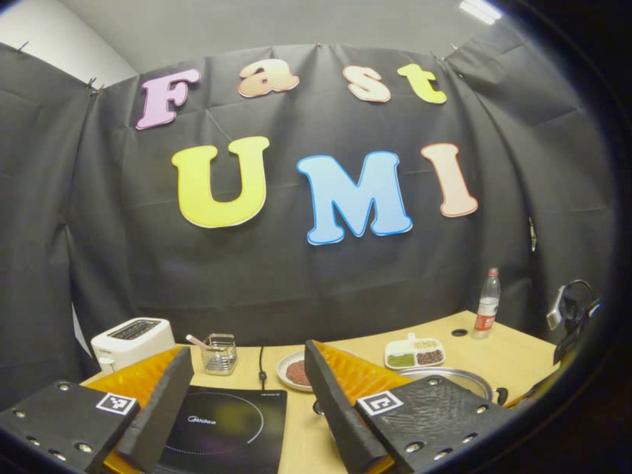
Input: Can you tell how far point 141,103 is from the camera?
Output: About 70.7 cm
Input: If you measured straight from point 193,89 to point 256,150 with a ruler, what would you get?
Output: About 45.7 cm
Input: In three-dimensional space, how far apart are point 141,103 and point 334,114?
Output: About 82.5 cm
Input: Looking at this photo, what's the depth of point 256,150?
Output: About 76.7 cm
Input: Tell me the distance from the camera to point 334,114.
Output: About 81.7 cm
Input: In the actual world, point 43,176 is how far from point 217,396?
Output: About 104.6 cm
Input: Is point 193,89 more in the foreground than point 217,396? Return a boolean.
Output: False
Input: Give me the range from the camera to point 363,178.
Output: About 80.9 cm
